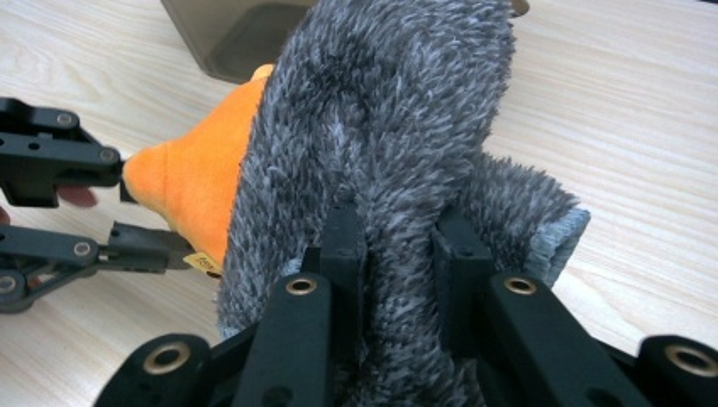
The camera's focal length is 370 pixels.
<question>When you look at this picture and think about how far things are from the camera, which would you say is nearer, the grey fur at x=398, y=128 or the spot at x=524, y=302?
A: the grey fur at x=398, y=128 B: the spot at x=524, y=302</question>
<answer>B</answer>
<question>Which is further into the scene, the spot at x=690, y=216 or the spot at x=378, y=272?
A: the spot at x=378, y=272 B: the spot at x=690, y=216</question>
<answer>B</answer>
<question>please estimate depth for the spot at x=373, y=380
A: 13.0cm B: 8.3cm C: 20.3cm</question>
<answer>B</answer>
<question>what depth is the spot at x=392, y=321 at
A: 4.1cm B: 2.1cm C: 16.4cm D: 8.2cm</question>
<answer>D</answer>
